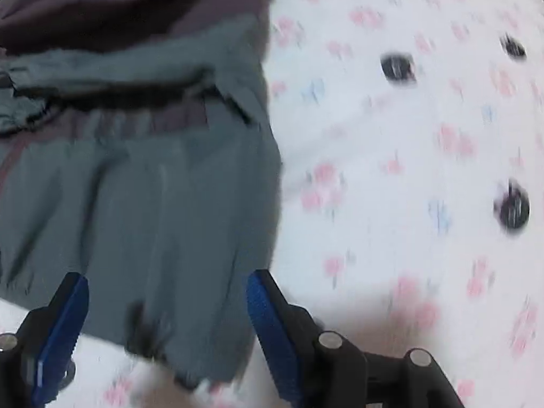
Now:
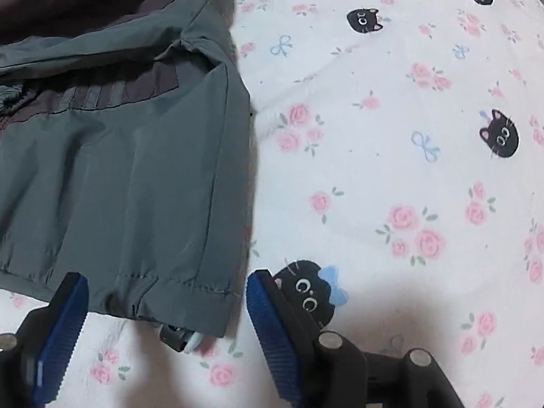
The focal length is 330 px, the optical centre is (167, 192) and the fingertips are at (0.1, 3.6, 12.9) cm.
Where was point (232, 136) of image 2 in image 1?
[259, 193]
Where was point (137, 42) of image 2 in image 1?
[167, 75]
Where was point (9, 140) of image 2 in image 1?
[31, 160]
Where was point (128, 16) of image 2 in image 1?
[159, 37]
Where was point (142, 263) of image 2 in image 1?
[164, 312]
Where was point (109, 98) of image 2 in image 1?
[135, 127]
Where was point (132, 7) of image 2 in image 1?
[162, 26]
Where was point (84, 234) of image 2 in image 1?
[106, 270]
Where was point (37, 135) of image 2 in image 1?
[60, 162]
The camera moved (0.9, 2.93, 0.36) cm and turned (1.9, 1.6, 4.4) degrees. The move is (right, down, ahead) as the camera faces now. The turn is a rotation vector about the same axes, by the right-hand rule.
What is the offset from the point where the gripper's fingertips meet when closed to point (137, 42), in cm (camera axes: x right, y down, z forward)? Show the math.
In image 1: (167, 75)
Lens distortion: too large to triangulate
Estimated depth ≈ 18.9 cm
Right of the camera ≈ -1.8 cm
Down from the camera ≈ -9.3 cm
Offset = (right, down, depth) - fingertips = (-1.8, -9.3, 18.9) - (0.1, 3.6, 12.9) = (-1.9, -12.9, 6.0) cm
Between the fingers? no
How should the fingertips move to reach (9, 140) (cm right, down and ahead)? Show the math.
In image 1: (31, 160)
Lens distortion: too large to triangulate
Estimated depth ≈ 20.6 cm
Right of the camera ≈ -10.8 cm
Down from the camera ≈ -3.6 cm
Offset = (right, down, depth) - fingertips = (-10.8, -3.6, 20.6) - (0.1, 3.6, 12.9) = (-10.9, -7.2, 7.7) cm
Between the fingers? no
